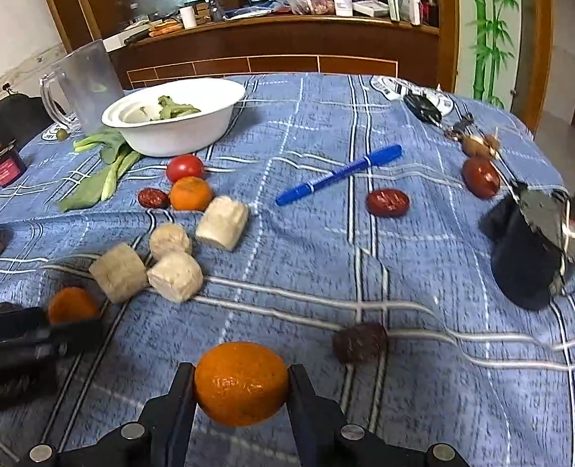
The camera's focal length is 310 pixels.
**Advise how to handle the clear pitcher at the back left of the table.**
Grip it firmly by its handle.

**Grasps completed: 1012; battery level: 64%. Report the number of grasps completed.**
1012 grasps have been completed.

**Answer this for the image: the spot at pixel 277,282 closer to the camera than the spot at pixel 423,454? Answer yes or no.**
no

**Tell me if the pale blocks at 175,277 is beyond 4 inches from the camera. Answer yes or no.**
yes

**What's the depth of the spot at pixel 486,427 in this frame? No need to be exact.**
4 inches

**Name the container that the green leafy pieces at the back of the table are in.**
The white bowl.

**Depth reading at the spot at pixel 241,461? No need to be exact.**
4 inches

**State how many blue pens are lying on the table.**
One.

